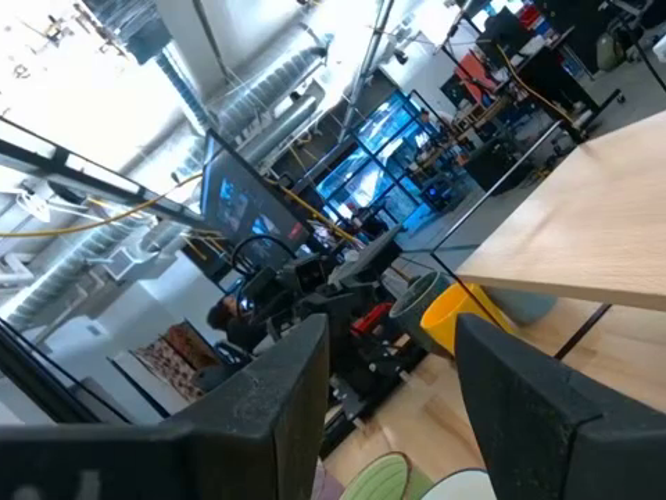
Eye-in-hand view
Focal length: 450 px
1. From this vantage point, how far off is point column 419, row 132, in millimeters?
4794 millimeters
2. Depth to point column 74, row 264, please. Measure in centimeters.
391.9 centimeters
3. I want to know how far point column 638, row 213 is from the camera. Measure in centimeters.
25.7 centimeters
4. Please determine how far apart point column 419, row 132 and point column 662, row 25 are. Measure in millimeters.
2428 millimeters
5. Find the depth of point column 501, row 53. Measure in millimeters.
3812 millimeters
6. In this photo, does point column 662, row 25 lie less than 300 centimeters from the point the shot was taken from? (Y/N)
N
